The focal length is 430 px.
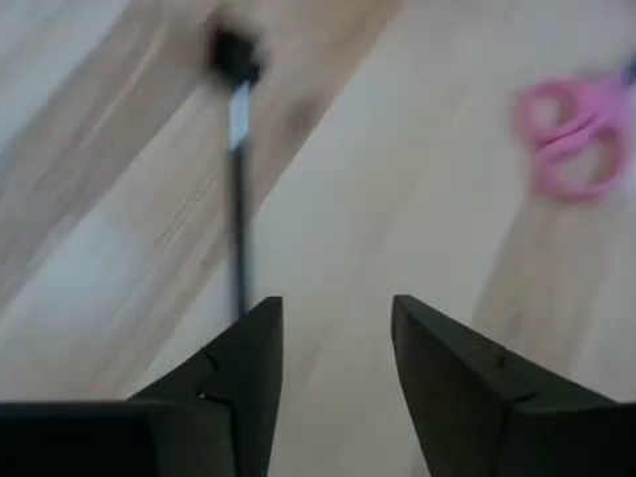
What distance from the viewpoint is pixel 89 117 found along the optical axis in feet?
0.467

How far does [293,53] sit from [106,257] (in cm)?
10.5

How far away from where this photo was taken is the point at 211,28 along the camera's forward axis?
0.537 ft

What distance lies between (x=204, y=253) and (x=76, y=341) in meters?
0.046

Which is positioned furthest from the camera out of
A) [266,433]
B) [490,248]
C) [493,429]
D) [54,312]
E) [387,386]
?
[490,248]

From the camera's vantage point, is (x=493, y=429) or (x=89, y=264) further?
(x=89, y=264)

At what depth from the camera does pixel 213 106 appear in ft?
0.511

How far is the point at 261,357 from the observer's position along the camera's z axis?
73 mm

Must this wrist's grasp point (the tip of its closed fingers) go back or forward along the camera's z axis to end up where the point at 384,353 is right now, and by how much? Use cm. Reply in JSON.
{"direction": "forward", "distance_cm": 3.9}

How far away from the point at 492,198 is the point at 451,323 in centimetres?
10.6

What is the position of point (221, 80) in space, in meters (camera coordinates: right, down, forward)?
(-0.036, -0.059, 0.159)

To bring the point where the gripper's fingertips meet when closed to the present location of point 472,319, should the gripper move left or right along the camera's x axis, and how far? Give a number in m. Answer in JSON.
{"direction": "right", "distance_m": 0.051}

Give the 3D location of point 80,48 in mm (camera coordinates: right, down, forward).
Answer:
(-84, -67, 148)

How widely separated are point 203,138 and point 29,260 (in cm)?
6.8

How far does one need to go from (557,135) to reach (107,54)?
0.187 m

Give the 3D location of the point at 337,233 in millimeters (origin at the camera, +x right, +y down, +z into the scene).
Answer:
(7, -2, 156)

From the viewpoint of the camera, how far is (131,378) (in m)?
0.126

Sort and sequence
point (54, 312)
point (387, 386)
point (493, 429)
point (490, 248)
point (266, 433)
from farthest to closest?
point (490, 248) > point (387, 386) > point (54, 312) > point (266, 433) > point (493, 429)

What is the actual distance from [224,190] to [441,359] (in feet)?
0.321

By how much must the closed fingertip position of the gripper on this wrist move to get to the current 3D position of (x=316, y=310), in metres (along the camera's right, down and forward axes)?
(-0.007, 0.004, 0.037)

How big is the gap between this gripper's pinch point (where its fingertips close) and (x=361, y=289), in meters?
0.044

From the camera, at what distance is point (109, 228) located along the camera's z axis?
13.5 centimetres

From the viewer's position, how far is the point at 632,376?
174mm

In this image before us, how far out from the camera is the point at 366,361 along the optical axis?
0.146m

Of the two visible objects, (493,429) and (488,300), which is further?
(488,300)

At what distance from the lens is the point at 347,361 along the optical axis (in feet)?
0.475

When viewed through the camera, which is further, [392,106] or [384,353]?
[392,106]
